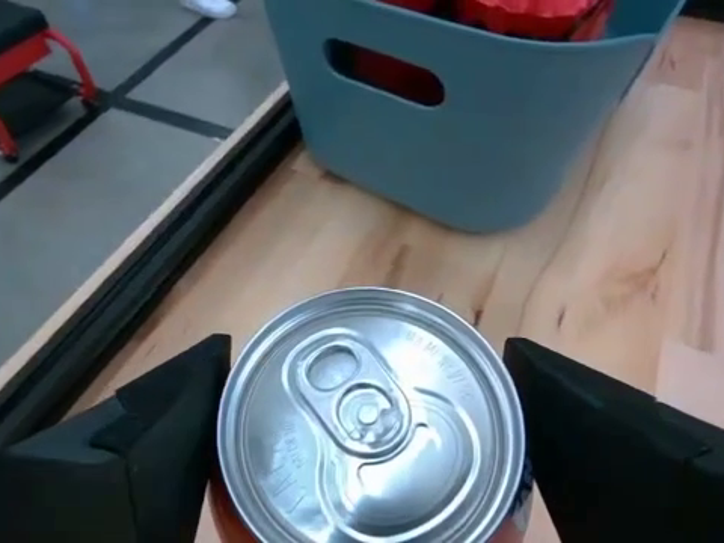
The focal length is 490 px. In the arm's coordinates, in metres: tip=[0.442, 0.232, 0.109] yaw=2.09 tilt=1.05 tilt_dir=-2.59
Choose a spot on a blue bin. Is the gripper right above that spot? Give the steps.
Blue bin: at (466, 159)
Going straight down, the gripper lands at: (371, 361)
Error right in the image ≈ 0.051 m
Error up in the image ≈ 0.128 m
Image right, in the arm's axes = (cos(yaw), sin(yaw)) = (cos(2.09), sin(2.09)) = (-0.496, 0.868)
Image up, in the arm's axes = (-sin(yaw), cos(yaw)) = (-0.868, -0.496)
Move = error right · image right + error up · image up = 0.051 · (-0.496, 0.868) + 0.128 · (-0.868, -0.496) = (-0.136, -0.019) m
New position = tip + move = (0.442, 0.232) + (-0.136, -0.019) = (0.306, 0.213) m
Distance to move = √((-0.136)² + (-0.019)²) = 0.137 m
Lined up (within 0.02 m)? 0.137 ≥ 0.02, so no
